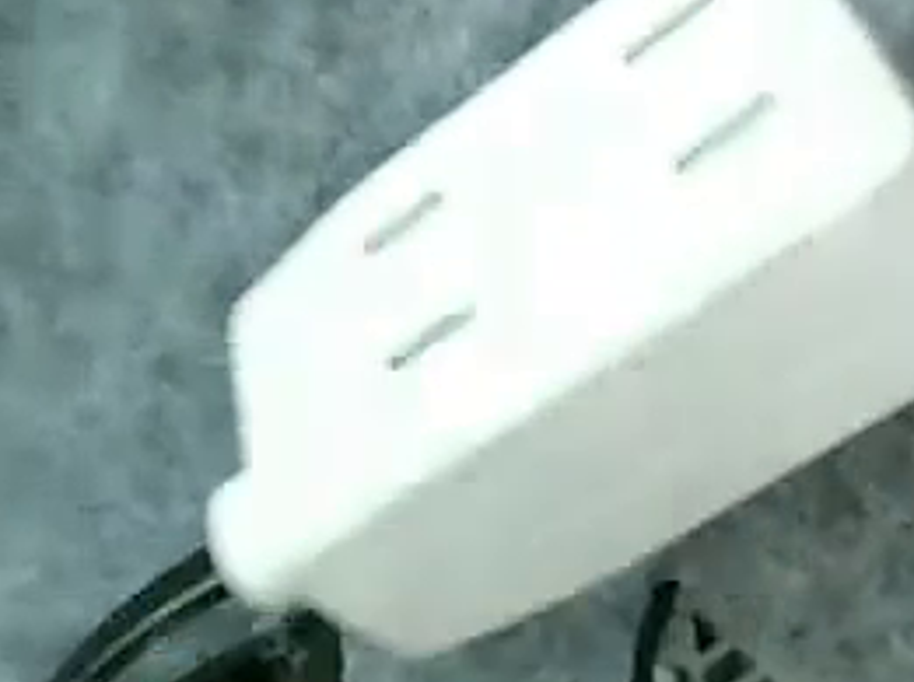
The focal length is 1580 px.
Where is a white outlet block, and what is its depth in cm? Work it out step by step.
Position in the image: (597, 417)
Opposite edges: (214, 557), (908, 95)
Size in the image = sqrt((908 - 214)**2 + (557 - 95)**2) = 834 px
Actual size ~ 5.5 cm
Depth = focal length * actual size / size in the image = 1580 * 5.5 / 834 = 10.4 cm
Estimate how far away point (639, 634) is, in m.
0.13
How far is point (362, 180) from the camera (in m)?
0.12
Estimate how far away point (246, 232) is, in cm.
12.2
